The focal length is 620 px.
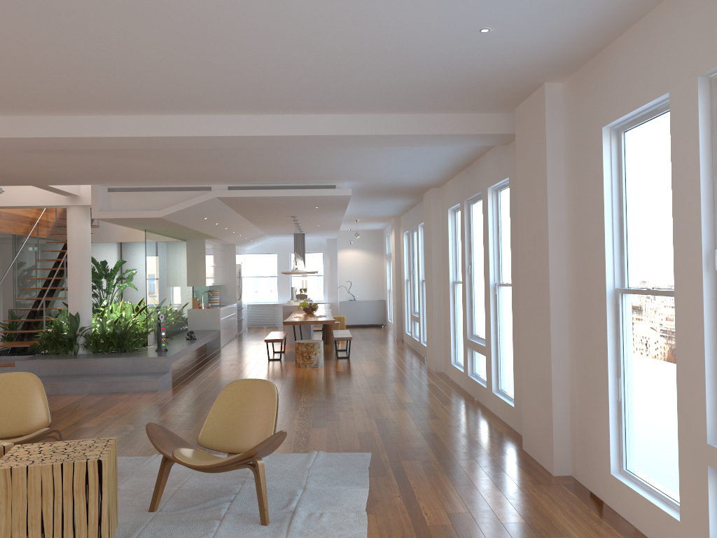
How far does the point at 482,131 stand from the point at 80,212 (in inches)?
259

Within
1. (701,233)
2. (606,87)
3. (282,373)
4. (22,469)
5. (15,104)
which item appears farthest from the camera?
(282,373)

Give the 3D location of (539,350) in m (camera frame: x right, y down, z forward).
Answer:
(1.36, 0.61, 4.65)

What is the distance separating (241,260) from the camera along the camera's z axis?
16.5m

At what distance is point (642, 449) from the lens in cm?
357

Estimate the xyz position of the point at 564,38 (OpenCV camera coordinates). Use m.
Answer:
(1.19, -1.33, 3.58)

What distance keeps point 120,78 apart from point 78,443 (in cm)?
234

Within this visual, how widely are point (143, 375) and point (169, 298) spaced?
10.5 feet

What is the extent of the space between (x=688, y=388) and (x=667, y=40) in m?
1.71

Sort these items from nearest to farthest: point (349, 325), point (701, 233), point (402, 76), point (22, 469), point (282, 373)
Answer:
1. point (701, 233)
2. point (22, 469)
3. point (402, 76)
4. point (282, 373)
5. point (349, 325)

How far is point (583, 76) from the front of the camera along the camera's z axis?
4.08 metres

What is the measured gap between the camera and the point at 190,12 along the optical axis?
3131 millimetres

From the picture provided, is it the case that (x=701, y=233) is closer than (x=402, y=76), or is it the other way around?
(x=701, y=233)

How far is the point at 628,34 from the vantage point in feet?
11.4

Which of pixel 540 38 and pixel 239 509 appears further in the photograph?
pixel 239 509

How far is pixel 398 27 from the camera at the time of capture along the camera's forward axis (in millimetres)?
3382

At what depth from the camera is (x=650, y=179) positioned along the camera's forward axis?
3497mm

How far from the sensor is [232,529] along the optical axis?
3580 mm

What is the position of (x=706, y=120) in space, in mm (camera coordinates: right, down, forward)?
(1593, -682, 2846)

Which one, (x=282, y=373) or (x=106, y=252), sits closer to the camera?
(x=282, y=373)

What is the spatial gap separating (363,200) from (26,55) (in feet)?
23.3

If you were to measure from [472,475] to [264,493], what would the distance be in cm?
159

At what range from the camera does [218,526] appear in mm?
3614
